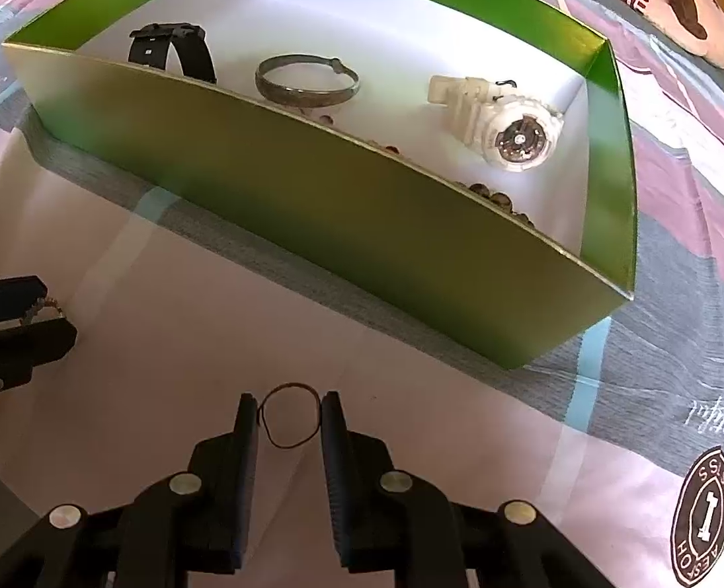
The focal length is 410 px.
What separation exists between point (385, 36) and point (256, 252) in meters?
0.196

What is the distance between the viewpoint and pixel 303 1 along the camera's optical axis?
246mm

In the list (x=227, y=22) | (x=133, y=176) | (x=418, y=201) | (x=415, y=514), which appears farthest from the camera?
(x=227, y=22)

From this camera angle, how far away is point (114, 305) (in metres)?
0.140

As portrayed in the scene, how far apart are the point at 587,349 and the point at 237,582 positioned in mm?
173

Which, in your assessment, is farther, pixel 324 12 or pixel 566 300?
pixel 324 12

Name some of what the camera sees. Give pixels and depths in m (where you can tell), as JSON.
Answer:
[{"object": "white watch", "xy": [496, 120], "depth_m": 0.175}, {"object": "green box", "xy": [298, 202], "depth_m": 0.130}, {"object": "black watch", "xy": [172, 50]}, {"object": "thin dark wire ring", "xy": [289, 415]}, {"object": "dull metal bangle", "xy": [307, 82]}]

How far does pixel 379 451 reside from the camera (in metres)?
0.095

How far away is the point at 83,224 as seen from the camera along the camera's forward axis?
0.152 meters

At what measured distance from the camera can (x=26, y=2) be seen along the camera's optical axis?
9.57 inches

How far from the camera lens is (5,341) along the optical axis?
0.090m

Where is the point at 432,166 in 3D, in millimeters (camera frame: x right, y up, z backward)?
(36, 63, -195)

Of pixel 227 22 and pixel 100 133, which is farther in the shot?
pixel 227 22

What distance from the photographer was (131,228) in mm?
155

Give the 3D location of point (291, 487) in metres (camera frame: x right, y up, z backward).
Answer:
(-0.022, -0.065, -0.125)

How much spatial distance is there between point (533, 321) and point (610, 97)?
133mm

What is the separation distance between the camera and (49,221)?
149 millimetres

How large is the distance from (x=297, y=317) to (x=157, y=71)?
0.101 metres
